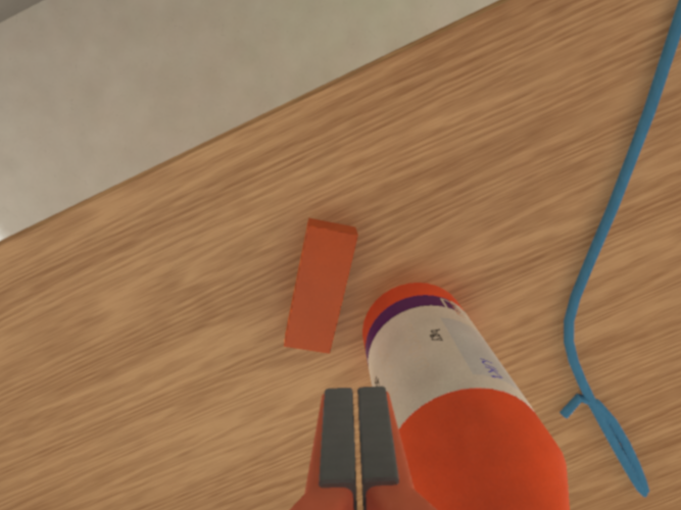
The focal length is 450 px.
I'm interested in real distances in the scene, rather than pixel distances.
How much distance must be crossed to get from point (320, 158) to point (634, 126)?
145mm

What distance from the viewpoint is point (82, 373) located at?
23.0 centimetres

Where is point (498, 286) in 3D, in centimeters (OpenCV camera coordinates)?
(8.0, 1.6, 22.7)

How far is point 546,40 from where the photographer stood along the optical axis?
190mm

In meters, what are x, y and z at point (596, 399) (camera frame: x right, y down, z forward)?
(0.143, 0.081, 0.252)

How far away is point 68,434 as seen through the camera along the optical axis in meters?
0.242

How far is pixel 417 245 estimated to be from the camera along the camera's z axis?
0.218m

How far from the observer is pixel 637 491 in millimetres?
276

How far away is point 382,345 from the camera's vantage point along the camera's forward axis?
19.1cm

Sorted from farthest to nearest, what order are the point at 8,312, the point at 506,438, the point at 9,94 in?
the point at 9,94, the point at 8,312, the point at 506,438

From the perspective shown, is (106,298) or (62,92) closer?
(106,298)

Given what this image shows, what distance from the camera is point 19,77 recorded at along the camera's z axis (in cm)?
84.3

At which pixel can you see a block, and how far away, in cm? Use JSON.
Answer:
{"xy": [320, 285], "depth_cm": 20.7}

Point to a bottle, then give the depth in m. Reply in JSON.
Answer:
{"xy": [461, 414], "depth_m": 0.133}

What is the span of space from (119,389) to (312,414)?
0.100 meters

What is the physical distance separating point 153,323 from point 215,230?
0.058 m

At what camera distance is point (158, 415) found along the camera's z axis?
241 millimetres

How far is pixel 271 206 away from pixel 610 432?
229 millimetres

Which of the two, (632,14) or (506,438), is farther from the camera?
(632,14)
